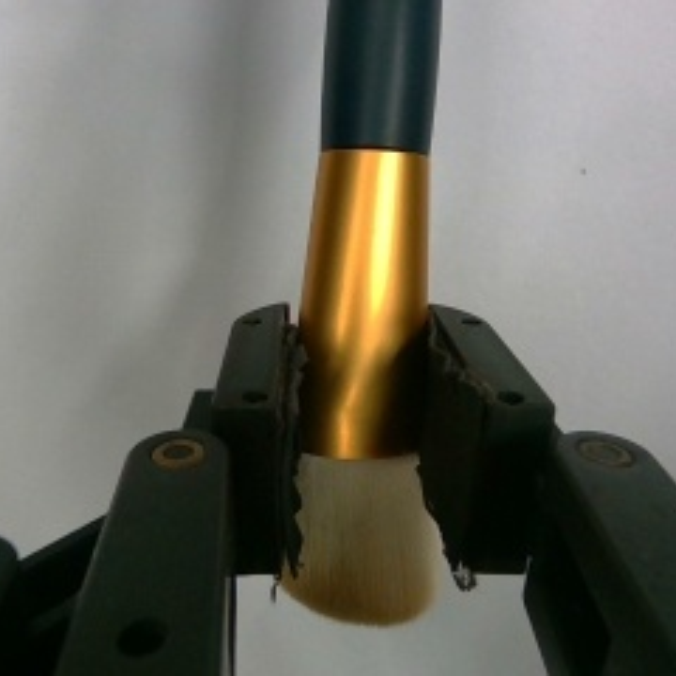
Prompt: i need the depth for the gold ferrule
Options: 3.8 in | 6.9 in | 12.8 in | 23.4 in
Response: 3.8 in

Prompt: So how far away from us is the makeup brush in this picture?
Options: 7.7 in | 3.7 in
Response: 3.7 in

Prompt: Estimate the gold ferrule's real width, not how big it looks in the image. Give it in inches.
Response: 0.8 in

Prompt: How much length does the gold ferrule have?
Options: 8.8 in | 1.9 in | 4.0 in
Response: 1.9 in

